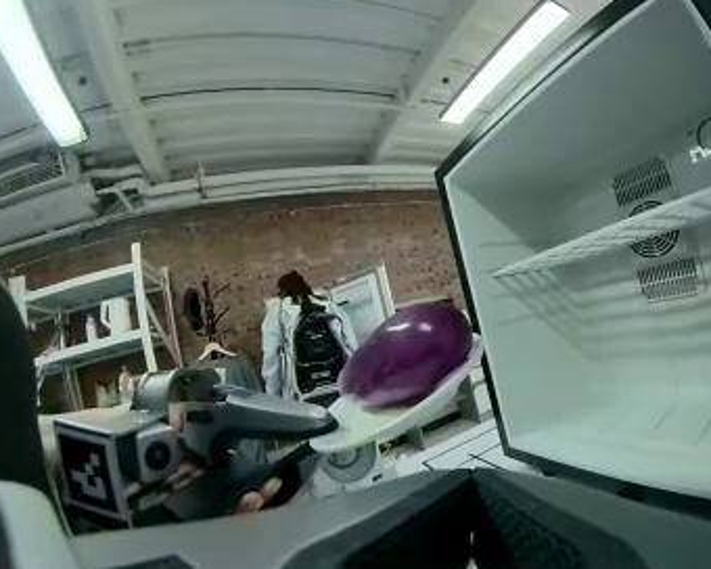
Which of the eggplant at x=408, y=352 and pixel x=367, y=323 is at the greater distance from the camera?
Pixel x=367, y=323
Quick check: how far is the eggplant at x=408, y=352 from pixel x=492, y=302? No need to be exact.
~1 ft
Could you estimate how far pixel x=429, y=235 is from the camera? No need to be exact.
~11 ft
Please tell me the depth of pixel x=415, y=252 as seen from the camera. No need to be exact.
~10 ft
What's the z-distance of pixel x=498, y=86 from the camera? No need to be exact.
~7 ft
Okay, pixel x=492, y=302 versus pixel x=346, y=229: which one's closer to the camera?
Pixel x=492, y=302
